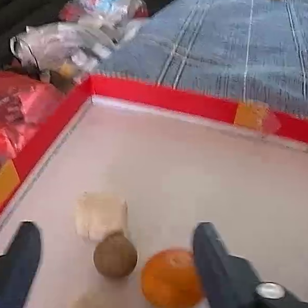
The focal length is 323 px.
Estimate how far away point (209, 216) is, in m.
0.186
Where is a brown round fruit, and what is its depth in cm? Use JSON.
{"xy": [115, 256], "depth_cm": 14.7}
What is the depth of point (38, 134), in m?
0.212
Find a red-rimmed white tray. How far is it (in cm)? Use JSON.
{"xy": [173, 97], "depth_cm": 25.1}
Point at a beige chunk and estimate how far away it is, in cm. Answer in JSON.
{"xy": [102, 217], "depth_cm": 16.2}
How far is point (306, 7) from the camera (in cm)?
49.3
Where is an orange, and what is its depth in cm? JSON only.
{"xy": [171, 280], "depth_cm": 12.9}
